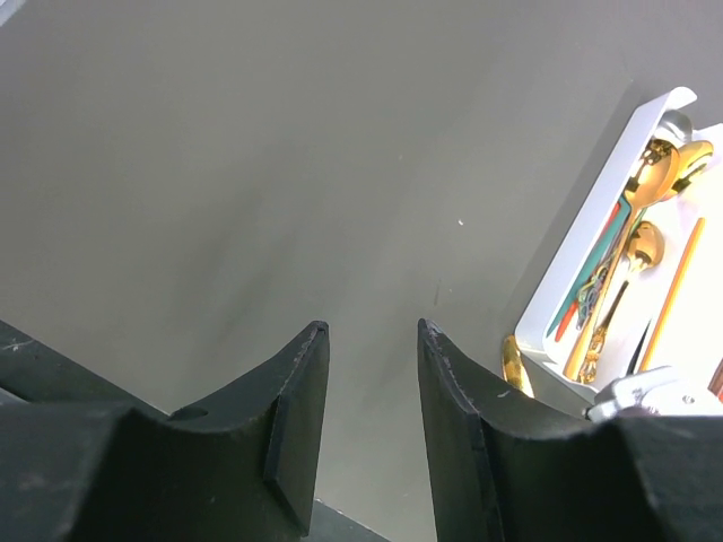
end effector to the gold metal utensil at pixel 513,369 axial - 0.08 m
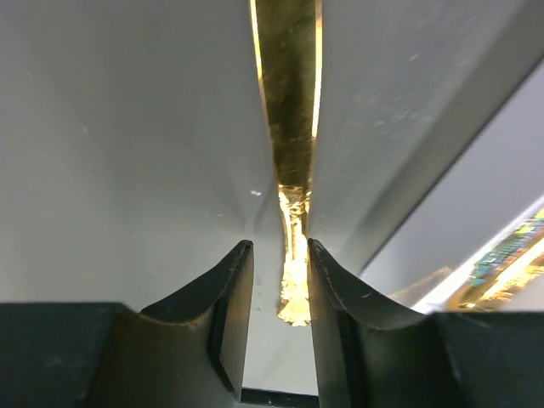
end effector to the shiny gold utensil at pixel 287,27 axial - 0.02 m
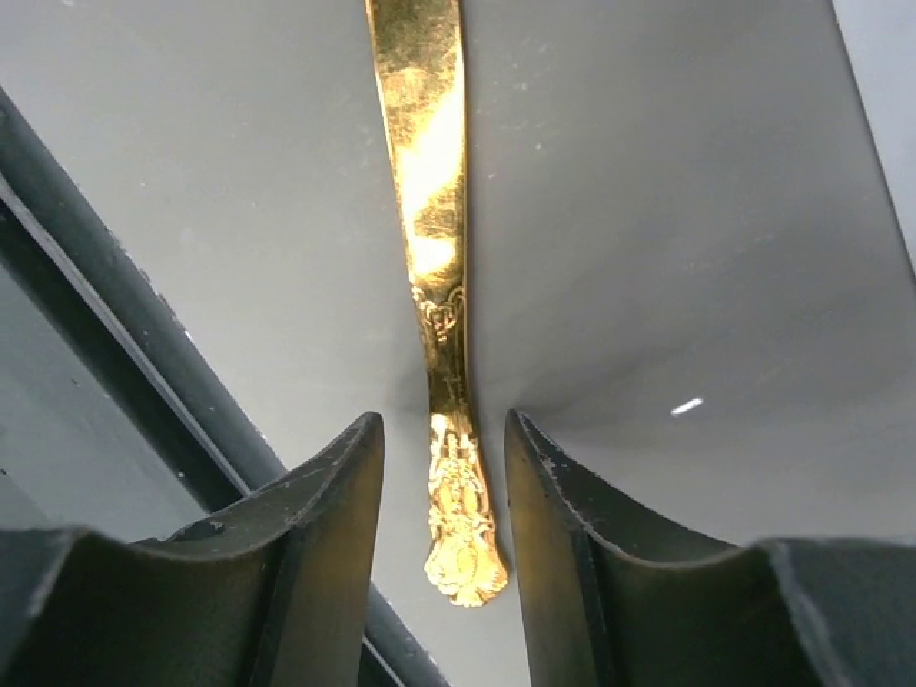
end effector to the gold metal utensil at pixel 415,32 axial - 0.04 m
